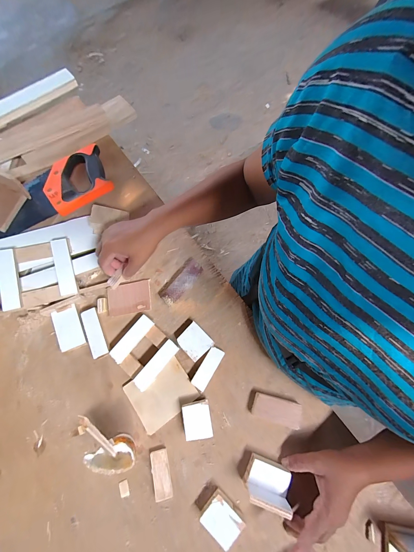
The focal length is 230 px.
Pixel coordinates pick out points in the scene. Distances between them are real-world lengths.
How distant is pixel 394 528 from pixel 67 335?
60.1 cm

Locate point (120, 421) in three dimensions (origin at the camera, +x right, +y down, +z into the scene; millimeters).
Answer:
(-146, 245, 386)

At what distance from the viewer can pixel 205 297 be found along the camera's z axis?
0.457 m

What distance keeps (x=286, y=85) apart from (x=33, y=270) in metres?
1.973

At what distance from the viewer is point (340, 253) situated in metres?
0.207

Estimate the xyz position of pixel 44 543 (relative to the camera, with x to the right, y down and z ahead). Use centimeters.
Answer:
(-23.6, 38.9, 33.5)

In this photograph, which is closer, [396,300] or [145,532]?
[396,300]

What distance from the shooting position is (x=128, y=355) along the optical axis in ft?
1.338

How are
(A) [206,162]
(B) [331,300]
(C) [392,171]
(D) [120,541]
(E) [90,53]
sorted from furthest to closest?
(E) [90,53] → (A) [206,162] → (D) [120,541] → (B) [331,300] → (C) [392,171]

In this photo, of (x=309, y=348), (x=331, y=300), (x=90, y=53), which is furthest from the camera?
(x=90, y=53)

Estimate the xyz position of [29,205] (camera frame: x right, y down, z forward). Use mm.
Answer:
(-357, -143, 463)

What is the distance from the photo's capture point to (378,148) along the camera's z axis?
164mm

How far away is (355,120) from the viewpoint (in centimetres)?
16.8

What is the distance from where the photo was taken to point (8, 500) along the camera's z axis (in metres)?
0.347

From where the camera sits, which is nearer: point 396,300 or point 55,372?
point 396,300

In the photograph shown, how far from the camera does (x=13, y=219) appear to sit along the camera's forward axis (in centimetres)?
44.4

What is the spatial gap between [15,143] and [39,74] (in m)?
2.064

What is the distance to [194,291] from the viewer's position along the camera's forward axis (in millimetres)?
457

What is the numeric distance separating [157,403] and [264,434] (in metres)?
0.188

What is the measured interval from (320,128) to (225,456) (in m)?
0.460

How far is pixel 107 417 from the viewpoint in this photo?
388mm

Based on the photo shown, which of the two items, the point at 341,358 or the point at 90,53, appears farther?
the point at 90,53

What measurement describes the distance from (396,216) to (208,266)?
13.06 inches
